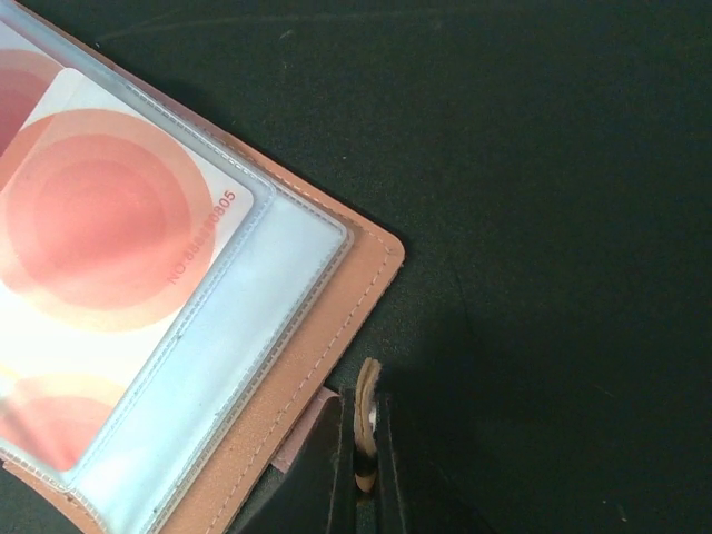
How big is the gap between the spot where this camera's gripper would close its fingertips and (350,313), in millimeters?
24

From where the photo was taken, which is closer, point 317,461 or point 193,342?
point 317,461

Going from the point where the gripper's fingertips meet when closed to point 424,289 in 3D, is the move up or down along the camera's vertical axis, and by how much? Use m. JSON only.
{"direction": "up", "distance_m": 0.028}

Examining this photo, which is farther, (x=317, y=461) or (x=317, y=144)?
(x=317, y=144)

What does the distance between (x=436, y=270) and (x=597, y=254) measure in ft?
0.119

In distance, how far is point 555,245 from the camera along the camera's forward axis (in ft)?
0.328

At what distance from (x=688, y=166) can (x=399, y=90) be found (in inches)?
2.70

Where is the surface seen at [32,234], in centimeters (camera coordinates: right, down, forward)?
(-8.2, -0.9, 11.0)

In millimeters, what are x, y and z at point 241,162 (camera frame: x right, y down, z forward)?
(-27, -26, 107)

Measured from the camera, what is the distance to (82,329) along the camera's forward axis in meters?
0.107

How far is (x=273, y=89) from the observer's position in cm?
11.6

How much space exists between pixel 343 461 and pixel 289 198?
6.1 centimetres

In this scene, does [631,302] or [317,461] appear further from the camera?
[631,302]

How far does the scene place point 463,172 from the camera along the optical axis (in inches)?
4.14

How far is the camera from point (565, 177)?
0.101m

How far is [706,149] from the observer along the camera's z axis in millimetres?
96

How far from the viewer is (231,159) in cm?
10.7

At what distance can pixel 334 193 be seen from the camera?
0.362 ft

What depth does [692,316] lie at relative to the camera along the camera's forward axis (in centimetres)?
9.3

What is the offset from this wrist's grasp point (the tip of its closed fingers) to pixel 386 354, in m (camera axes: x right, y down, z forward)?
(0.006, -0.013, 0.008)

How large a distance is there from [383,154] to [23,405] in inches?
4.35

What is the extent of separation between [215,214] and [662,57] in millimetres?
112

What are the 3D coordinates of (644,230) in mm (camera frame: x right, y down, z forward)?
(66, -8, 97)

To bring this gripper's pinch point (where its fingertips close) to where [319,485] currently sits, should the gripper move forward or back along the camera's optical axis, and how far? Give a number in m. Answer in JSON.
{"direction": "back", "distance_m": 0.035}

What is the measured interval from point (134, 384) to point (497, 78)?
4.59 inches
